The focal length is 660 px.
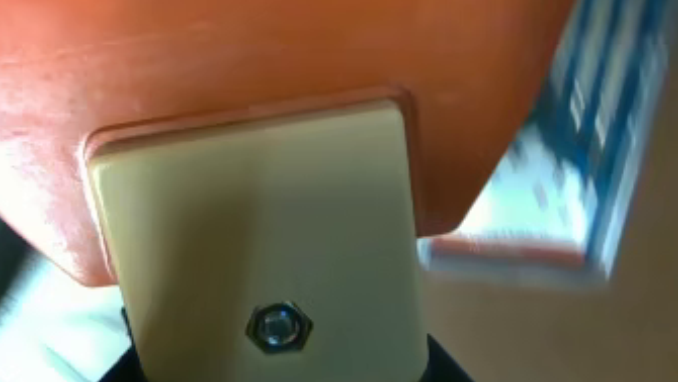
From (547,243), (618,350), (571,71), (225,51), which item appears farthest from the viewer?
(618,350)

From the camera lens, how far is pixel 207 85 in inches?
2.44

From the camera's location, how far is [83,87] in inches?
2.38

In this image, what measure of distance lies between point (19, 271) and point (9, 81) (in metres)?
0.209

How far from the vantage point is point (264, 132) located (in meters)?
0.063

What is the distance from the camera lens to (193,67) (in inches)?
2.40

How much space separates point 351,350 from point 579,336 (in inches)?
8.88

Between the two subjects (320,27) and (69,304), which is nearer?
(320,27)

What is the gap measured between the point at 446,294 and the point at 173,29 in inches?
8.66

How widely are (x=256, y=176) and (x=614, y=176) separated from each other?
221 millimetres

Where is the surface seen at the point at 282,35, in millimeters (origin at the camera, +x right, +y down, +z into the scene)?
(-5, -15, 61)

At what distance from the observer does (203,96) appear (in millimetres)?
62

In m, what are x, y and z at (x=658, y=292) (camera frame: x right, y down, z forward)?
(0.125, 0.039, 0.274)

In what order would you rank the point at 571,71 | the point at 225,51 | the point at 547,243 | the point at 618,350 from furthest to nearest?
the point at 618,350 → the point at 547,243 → the point at 571,71 → the point at 225,51

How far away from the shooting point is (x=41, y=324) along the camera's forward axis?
25.1cm

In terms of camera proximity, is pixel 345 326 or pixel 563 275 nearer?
pixel 345 326

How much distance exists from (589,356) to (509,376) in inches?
1.32

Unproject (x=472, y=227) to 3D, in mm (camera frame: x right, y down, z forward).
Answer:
(50, 13, 256)

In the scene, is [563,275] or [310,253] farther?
[563,275]

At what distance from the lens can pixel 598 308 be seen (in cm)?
27.4

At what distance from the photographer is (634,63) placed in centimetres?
24.1

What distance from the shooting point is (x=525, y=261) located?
26.3 centimetres

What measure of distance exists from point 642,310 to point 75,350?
226 mm
